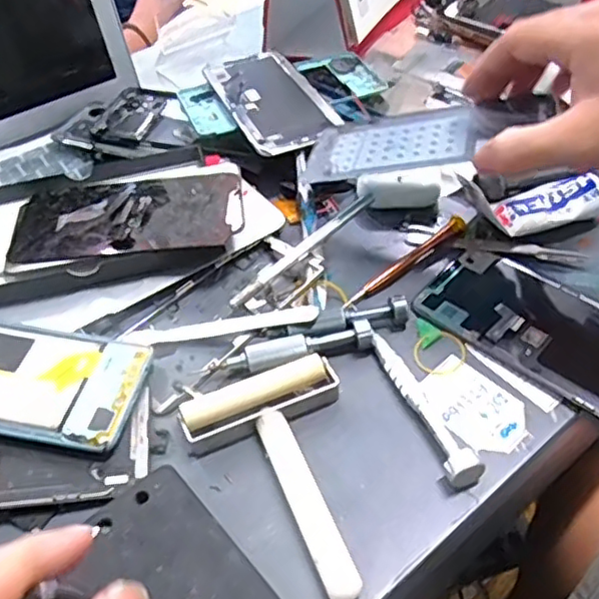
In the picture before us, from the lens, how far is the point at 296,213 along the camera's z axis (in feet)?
1.489

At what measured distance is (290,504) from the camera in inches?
11.95

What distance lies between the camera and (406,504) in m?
0.309

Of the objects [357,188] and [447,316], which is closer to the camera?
[447,316]

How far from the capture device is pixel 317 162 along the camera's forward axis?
0.417 m

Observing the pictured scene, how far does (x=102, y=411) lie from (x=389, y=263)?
206 mm

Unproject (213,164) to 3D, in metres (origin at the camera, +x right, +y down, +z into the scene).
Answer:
(-0.059, -0.093, 0.440)

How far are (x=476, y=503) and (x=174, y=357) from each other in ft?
0.611

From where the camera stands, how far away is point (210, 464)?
330 millimetres

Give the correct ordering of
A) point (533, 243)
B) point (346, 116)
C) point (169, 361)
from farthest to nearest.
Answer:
point (346, 116)
point (533, 243)
point (169, 361)

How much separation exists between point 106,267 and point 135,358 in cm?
7.2

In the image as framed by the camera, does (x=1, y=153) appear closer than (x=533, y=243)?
No

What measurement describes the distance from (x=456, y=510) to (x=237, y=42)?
20.03 inches

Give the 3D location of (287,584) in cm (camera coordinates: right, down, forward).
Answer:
(-0.5, 12.7, 28.4)

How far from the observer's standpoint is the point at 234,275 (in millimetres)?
417

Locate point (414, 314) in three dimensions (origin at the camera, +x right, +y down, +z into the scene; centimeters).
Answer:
(7.0, 0.9, 38.9)

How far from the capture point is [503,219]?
0.430 m

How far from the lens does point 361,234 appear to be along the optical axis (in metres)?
0.434

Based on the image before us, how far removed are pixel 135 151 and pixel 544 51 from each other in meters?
0.301

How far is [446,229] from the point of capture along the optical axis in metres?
0.427

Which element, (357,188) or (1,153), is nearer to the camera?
(357,188)

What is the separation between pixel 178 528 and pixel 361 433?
0.105 m

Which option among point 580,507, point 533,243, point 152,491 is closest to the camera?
point 152,491
